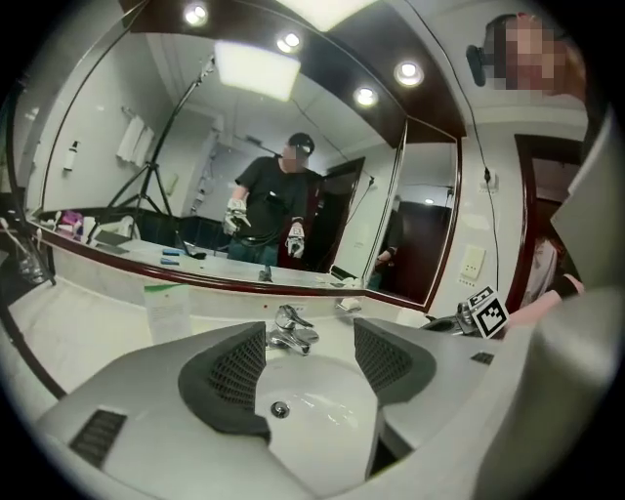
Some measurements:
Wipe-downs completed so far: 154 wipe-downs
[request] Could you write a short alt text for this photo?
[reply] A fisheye view over a bathroom sink from between two gripper jaws, with a person reflected in the big mirror.
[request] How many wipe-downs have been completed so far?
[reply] 154 wipe-downs
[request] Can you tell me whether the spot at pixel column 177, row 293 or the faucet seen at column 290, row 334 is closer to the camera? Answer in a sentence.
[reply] The nearer one is the spot at pixel column 177, row 293.
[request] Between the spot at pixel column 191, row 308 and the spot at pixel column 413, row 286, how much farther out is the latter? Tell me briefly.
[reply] Roughly 45.9 centimeters.
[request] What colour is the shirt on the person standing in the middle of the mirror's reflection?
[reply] Black
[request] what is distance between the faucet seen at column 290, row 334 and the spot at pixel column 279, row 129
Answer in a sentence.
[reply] They're about 189.0 centimeters apart.
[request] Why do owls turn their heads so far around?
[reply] Their eyes are mostly fixed in their sockets, so they turn their heads to look around.
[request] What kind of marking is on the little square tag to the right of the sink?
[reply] A black-and-white blocky, code-like pattern
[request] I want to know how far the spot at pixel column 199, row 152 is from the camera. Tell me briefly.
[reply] Close to 121.1 centimeters.
